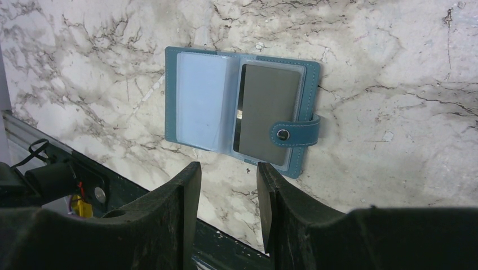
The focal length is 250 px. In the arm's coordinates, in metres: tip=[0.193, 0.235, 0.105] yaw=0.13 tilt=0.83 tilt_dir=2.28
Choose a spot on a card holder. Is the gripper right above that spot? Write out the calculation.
Card holder: at (241, 95)
Where the gripper would land: (268, 146)
Gap right in the picture ≈ -0.038 m
Gap up in the picture ≈ 0.038 m
Picture right, in the arm's axes = (cos(yaw), sin(yaw)) = (cos(0.13), sin(0.13)) = (0.992, 0.130)
Picture up, in the arm's axes = (-sin(yaw), cos(yaw)) = (-0.130, 0.992)
Move = gap right * picture right + gap up * picture up = -0.038 * (0.992, 0.130) + 0.038 * (-0.130, 0.992) = (-0.043, 0.033) m
Target = tip + move = (0.193, 0.235) + (-0.043, 0.033) = (0.150, 0.268) m
Distance to move = sqrt((-0.043)^2 + 0.033^2) = 0.054 m
Lined up (within 0.02 m)? 0.054 >= 0.02, so no
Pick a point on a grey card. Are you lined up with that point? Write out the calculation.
Grey card: at (269, 84)
Where the gripper would land: (268, 146)
Gap right in the picture ≈ -0.010 m
Gap up in the picture ≈ 0.049 m
Picture right, in the arm's axes = (cos(yaw), sin(yaw)) = (cos(0.13), sin(0.13)) = (0.992, 0.130)
Picture up, in the arm's axes = (-sin(yaw), cos(yaw)) = (-0.130, 0.992)
Move = gap right * picture right + gap up * picture up = -0.010 * (0.992, 0.130) + 0.049 * (-0.130, 0.992) = (-0.016, 0.047) m
Target = tip + move = (0.193, 0.235) + (-0.016, 0.047) = (0.177, 0.282) m
Distance to move = sqrt((-0.016)^2 + 0.047^2) = 0.050 m
Lined up (within 0.02 m)? 0.050 >= 0.02, so no
